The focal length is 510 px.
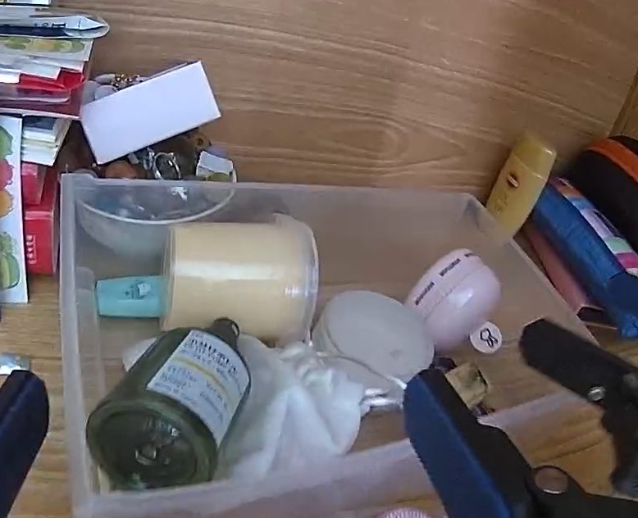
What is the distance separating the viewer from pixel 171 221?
25.0 centimetres

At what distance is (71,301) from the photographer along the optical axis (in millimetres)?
159

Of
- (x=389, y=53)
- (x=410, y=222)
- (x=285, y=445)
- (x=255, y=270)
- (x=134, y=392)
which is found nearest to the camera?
(x=134, y=392)

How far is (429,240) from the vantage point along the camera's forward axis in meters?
0.339

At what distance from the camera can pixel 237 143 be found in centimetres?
35.3

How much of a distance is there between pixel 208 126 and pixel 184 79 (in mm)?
95

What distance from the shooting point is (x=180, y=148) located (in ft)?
0.928

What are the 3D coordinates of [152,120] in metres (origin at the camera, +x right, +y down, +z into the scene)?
(-0.085, -0.072, 0.246)

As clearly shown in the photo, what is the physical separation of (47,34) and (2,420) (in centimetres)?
18.8

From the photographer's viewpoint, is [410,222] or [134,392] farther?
[410,222]

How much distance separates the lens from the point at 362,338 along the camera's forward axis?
0.253 m

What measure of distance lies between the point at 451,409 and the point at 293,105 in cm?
29.2

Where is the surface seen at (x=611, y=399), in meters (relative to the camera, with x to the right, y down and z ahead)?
(0.096, 0.044, 0.138)

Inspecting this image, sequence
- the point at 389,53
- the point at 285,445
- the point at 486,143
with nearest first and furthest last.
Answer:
1. the point at 285,445
2. the point at 389,53
3. the point at 486,143

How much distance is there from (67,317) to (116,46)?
8.02 inches

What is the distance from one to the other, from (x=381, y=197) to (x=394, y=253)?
0.168 feet

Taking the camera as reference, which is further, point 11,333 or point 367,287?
point 367,287

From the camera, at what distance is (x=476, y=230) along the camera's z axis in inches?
12.72

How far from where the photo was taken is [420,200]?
31.2 cm

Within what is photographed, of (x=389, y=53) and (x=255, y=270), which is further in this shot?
(x=389, y=53)

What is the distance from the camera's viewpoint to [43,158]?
205mm

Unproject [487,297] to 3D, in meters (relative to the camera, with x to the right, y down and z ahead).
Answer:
(0.098, 0.023, 0.281)

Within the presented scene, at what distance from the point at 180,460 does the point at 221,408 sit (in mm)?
21
